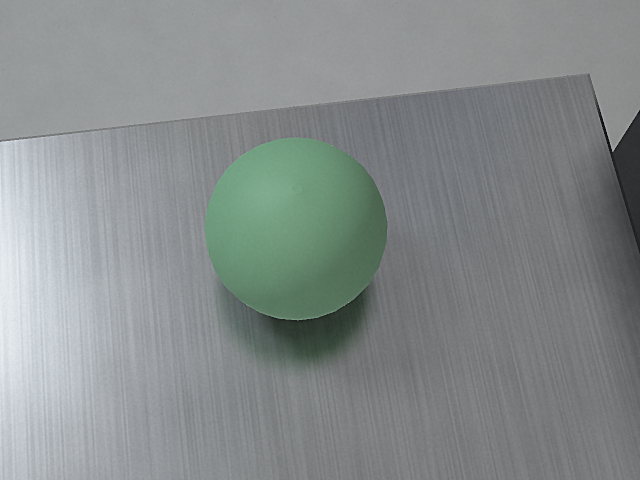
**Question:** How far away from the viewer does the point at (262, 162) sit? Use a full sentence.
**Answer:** Relative to the camera, the point at (262, 162) sits at a depth of 11 in.

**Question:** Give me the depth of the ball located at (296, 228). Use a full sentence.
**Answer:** From the viewpoint of this photo, the ball located at (296, 228) is 11 in away.

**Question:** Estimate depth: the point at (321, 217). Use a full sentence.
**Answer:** The point at (321, 217) is at a depth of 11 in.

